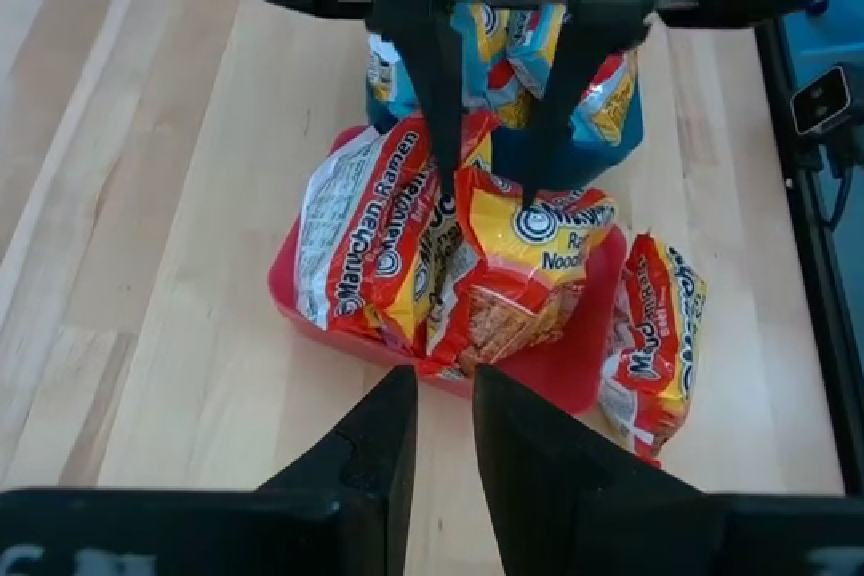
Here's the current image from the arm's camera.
fingers closest to the red tray seen at (296, 296) or the red packet seen at (519, 274)	the red packet
